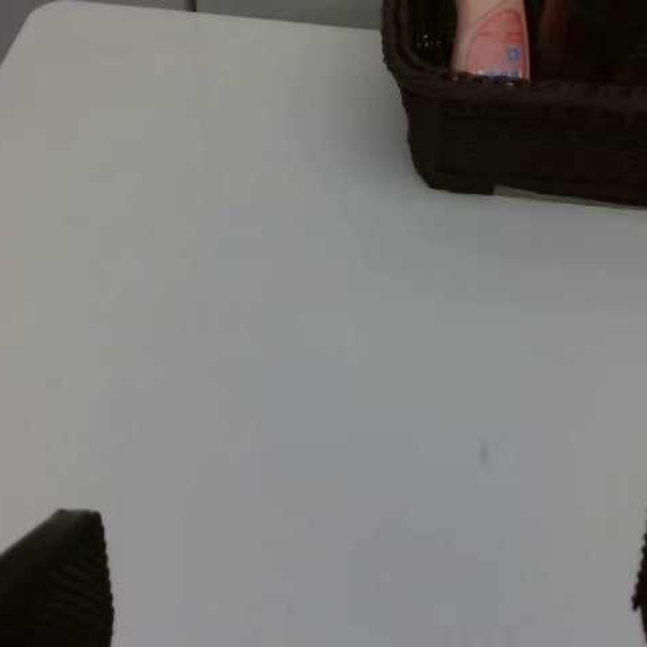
Q: depth of the basket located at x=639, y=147
Report lengths in millimeters. Answer in a sentence.
A: Looking through the camera, the basket is about 496 millimetres away.
Q: how far left or right do the fingers have to go to be in line with the basket
Report lengths in millimeters. Answer in a sentence.
A: Measured left/right from the fingertips, the basket sits 170 millimetres to the right.
